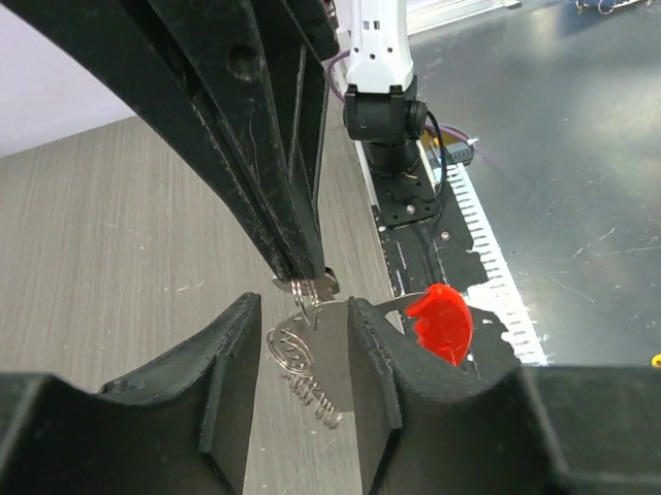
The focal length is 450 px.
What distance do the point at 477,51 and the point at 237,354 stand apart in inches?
28.05

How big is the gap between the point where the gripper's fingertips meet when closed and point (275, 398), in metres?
0.372

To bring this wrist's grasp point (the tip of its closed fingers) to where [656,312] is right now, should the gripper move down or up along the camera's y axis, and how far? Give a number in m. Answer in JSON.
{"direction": "down", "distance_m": 0.046}

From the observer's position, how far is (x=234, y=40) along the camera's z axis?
0.342ft

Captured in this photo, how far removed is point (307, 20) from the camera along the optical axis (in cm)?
14.1

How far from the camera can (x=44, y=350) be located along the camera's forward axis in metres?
0.579

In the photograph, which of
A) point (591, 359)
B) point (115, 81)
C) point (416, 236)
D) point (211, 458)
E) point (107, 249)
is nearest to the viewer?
point (211, 458)

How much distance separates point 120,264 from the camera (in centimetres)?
62.6

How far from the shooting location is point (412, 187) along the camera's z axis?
0.573m

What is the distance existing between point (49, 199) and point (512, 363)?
74.0 cm

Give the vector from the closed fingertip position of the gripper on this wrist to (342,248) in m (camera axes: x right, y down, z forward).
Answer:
(0.024, -0.018, 0.414)

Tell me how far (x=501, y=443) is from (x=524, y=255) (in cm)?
51.1

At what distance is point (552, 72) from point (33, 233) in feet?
2.691

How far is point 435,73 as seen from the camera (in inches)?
26.79

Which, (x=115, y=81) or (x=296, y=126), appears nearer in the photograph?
(x=115, y=81)

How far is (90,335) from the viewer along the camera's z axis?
57.6 cm

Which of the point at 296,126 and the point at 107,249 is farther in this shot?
the point at 107,249

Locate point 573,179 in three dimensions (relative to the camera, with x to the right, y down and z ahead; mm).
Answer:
(289, -81, 543)

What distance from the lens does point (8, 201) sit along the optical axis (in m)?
0.748

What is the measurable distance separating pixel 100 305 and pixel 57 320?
6.8 centimetres

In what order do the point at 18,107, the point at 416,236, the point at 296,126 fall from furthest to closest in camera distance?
the point at 18,107 > the point at 416,236 > the point at 296,126

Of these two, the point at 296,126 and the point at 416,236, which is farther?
the point at 416,236

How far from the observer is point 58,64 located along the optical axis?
0.712m

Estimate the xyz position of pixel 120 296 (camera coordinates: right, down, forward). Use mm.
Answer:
(-289, 67, 597)

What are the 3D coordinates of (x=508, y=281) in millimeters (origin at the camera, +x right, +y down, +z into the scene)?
(195, 37, 497)

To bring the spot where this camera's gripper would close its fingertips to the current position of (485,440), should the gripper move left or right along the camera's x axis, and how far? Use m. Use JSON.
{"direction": "right", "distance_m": 0.024}

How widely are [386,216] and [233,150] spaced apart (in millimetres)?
446
